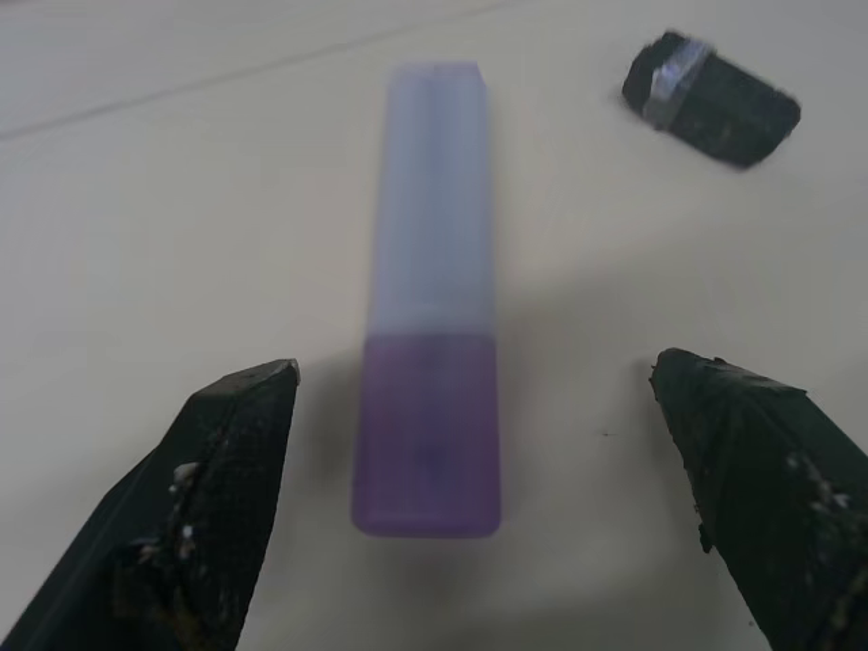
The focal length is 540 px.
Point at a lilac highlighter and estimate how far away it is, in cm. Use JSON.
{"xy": [426, 482], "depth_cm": 8.8}
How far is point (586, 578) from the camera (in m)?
0.092
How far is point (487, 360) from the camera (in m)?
0.101
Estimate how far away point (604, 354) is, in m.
0.110
